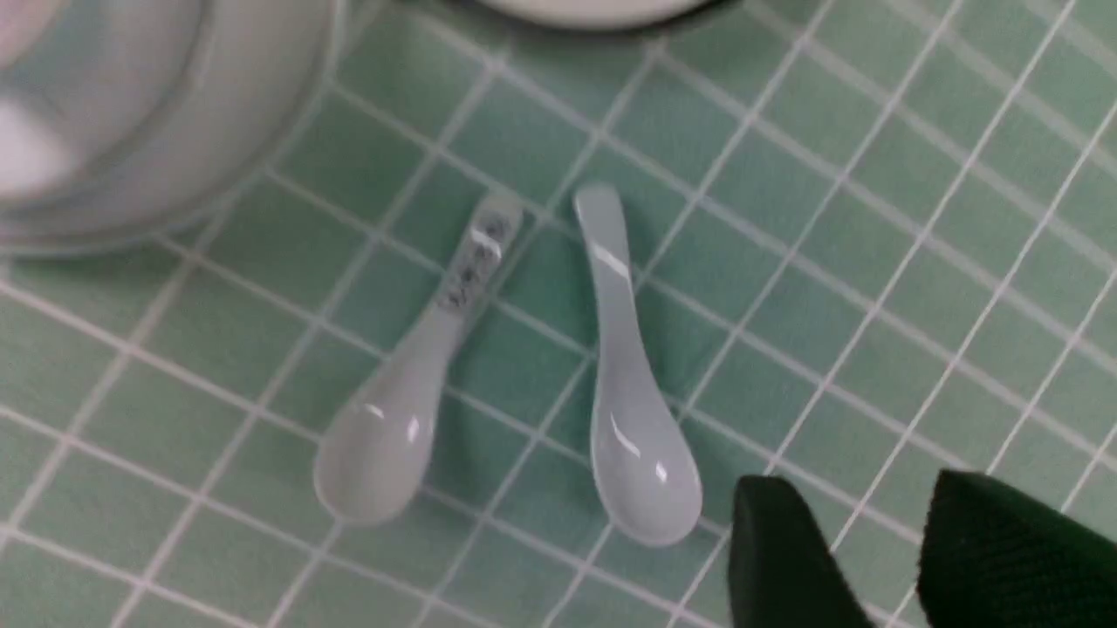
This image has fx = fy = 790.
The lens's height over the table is 0.302m.
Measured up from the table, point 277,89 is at 0.016m.
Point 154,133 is 0.015m above the table.
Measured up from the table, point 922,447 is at 0.000m.
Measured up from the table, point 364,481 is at 0.022m.
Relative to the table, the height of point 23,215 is 0.017m.
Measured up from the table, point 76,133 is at 0.017m.
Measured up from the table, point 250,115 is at 0.016m.
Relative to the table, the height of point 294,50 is 0.016m.
